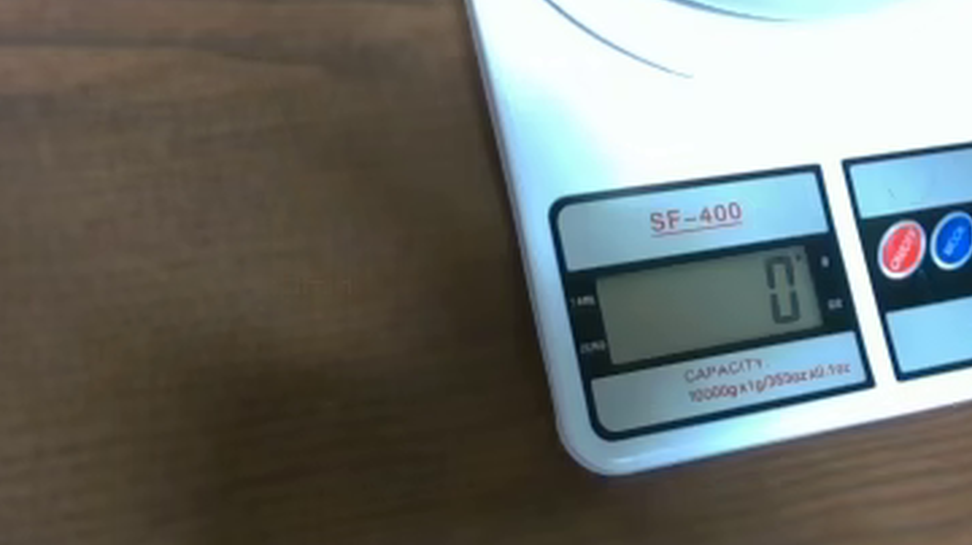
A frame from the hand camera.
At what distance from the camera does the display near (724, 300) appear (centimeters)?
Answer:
20.1
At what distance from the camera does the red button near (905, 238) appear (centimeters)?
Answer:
21.3
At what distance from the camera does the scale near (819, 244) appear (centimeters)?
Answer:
20.8
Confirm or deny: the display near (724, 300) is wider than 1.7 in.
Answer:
No
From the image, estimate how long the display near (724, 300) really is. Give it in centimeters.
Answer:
5.1
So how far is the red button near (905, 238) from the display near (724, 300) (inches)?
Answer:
2.0
